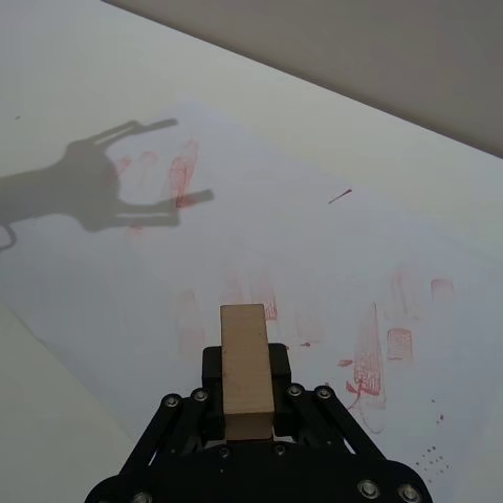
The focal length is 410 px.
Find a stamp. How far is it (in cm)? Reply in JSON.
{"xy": [245, 352], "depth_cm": 15.3}
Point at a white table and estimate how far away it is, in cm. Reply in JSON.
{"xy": [3, 84], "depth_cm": 37.0}
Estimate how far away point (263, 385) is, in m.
0.14
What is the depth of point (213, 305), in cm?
22.2
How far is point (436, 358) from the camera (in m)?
0.21
